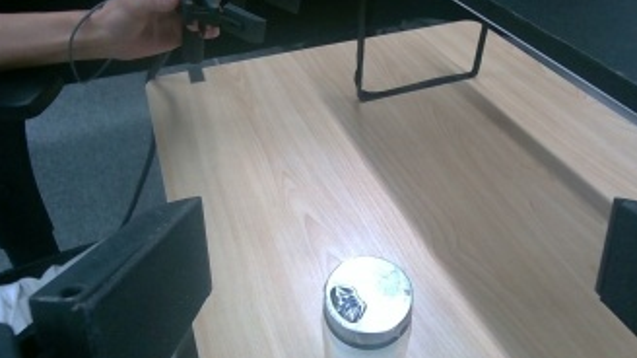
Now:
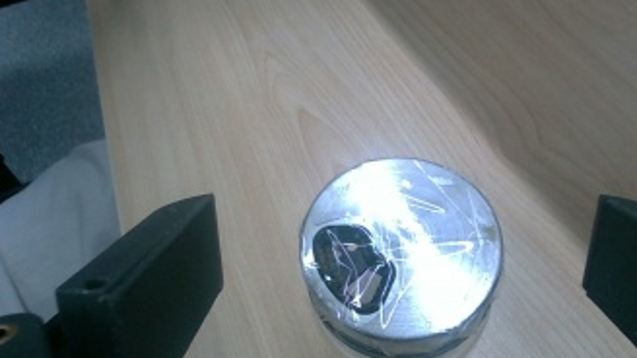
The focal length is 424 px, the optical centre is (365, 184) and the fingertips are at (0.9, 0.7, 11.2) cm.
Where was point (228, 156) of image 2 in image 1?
[257, 243]
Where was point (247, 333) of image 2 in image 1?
[270, 357]
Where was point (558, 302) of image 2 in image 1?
[459, 346]
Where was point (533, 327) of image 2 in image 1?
out of view
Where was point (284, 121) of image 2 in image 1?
[295, 222]
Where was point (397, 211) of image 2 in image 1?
[367, 281]
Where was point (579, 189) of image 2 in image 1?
[480, 279]
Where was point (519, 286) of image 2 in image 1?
[436, 335]
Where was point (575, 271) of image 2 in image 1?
[472, 328]
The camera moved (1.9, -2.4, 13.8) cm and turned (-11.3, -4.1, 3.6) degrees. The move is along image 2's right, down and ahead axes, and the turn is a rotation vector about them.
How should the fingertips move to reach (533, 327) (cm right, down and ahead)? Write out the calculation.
In image 1: out of view, so can't triangulate
Estimated depth ~ 25.0 cm
Right of the camera = (x - centre x) * depth / focal length = (533 - 365) * 25.0 / 424 = 9.9 cm
Down from the camera = (y - centre y) * depth / focal length = (327 - 184) * 25.0 / 424 = 8.4 cm
Offset = (right, down, depth) - fingertips = (9.9, 8.4, 25.0) - (0.9, 0.7, 11.2) = (9.0, 7.7, 13.8) cm
Between the fingers? no
